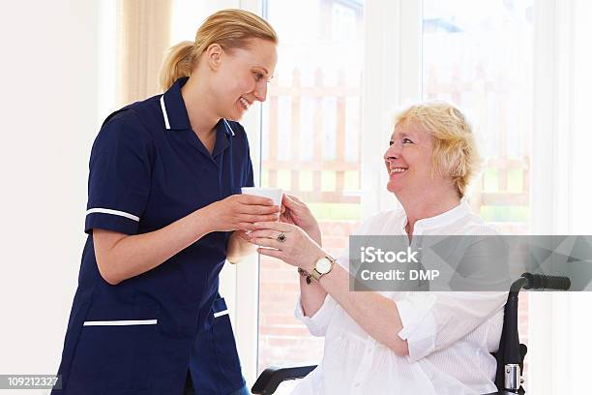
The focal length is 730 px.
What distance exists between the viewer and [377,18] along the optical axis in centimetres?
287

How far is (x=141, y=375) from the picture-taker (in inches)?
62.7

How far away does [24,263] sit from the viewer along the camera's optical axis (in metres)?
2.92

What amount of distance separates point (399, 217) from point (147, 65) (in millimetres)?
1412

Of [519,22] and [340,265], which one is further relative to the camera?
[519,22]

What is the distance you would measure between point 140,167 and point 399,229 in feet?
2.20

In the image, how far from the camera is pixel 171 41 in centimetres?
285

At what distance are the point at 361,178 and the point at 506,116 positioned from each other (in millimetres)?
595

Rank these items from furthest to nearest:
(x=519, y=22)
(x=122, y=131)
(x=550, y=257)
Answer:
(x=519, y=22) > (x=550, y=257) > (x=122, y=131)

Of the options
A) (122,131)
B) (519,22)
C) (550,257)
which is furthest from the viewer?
(519,22)

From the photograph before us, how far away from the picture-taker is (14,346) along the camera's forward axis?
2934 millimetres

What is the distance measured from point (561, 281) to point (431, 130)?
457 mm

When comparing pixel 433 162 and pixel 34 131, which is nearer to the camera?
pixel 433 162

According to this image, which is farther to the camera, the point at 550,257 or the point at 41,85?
the point at 41,85

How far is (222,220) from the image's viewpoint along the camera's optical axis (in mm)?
1491

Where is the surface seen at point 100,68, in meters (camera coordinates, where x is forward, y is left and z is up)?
(2.89, 0.77, 0.51)

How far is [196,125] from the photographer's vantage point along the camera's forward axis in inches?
67.7

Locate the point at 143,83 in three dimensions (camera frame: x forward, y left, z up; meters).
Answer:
(2.87, 0.60, 0.45)

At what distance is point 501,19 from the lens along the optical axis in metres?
2.75

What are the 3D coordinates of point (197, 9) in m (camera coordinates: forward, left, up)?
(2.98, 0.40, 0.76)

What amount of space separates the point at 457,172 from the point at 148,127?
2.39 ft

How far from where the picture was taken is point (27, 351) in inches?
115

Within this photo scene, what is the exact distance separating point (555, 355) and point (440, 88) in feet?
3.52
